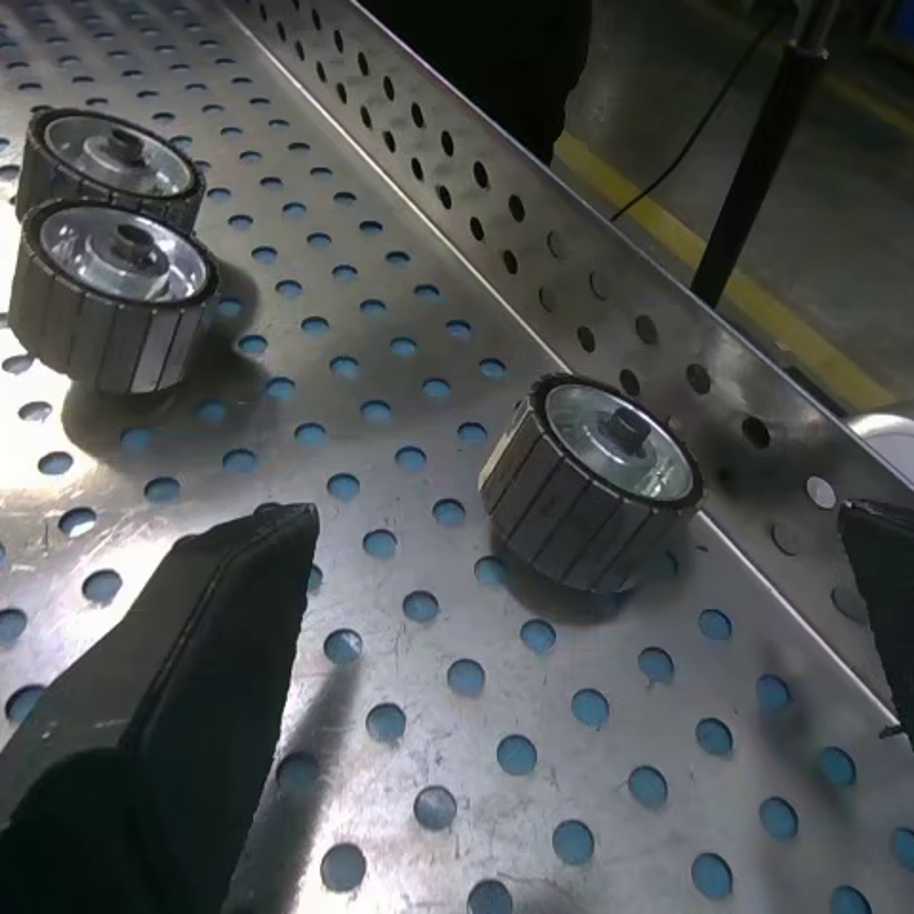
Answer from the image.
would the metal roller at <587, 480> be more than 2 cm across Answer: yes
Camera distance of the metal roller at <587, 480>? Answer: 129 mm
